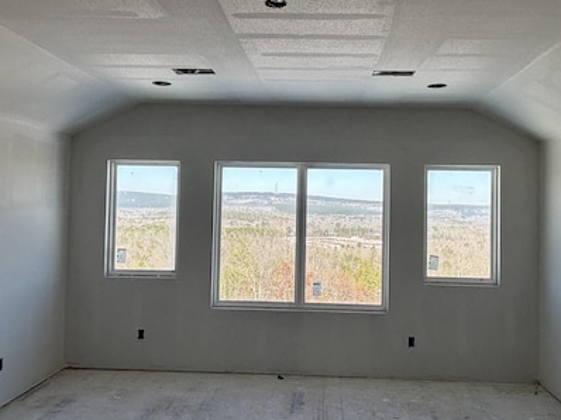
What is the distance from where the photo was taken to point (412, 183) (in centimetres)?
528

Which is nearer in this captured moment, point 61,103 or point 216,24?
point 216,24

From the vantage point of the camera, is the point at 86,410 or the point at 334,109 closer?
the point at 86,410

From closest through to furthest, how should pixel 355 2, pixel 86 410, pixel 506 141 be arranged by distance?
1. pixel 355 2
2. pixel 86 410
3. pixel 506 141

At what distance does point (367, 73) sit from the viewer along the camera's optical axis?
157 inches

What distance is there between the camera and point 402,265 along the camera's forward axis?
5247mm

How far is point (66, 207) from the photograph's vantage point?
546 cm

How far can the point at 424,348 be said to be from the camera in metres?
5.20

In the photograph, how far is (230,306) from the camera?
213 inches

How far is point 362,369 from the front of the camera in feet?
17.2

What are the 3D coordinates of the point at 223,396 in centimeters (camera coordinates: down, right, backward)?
(163, -49, -467)

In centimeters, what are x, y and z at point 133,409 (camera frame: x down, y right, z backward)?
(162, -119, -437)

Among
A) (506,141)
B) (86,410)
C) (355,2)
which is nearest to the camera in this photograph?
(355,2)

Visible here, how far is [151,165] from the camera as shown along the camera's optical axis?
5558mm

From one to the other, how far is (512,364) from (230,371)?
2777 mm

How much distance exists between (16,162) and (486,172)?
14.5 feet

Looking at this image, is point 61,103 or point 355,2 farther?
point 61,103

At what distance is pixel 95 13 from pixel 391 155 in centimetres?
329

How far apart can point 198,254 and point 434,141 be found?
8.70 ft

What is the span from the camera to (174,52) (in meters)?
3.56

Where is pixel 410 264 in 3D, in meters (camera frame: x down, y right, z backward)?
(0.54, 1.31, -5.25)

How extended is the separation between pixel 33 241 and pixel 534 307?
15.7ft

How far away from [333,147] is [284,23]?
2.51m
